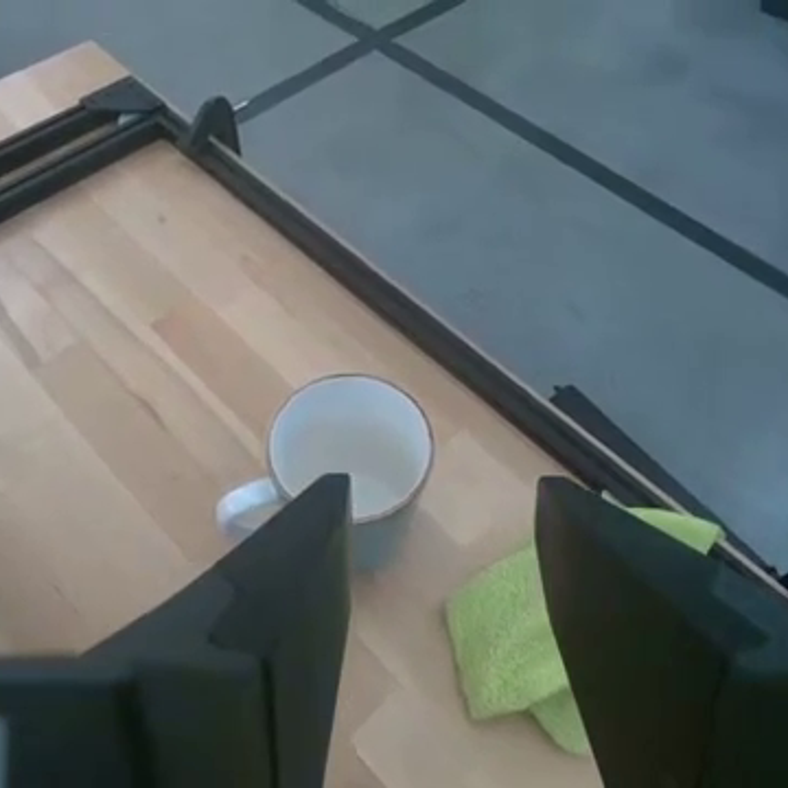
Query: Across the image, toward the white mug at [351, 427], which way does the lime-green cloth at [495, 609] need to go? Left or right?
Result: left
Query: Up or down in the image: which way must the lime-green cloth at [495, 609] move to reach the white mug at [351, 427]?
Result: up
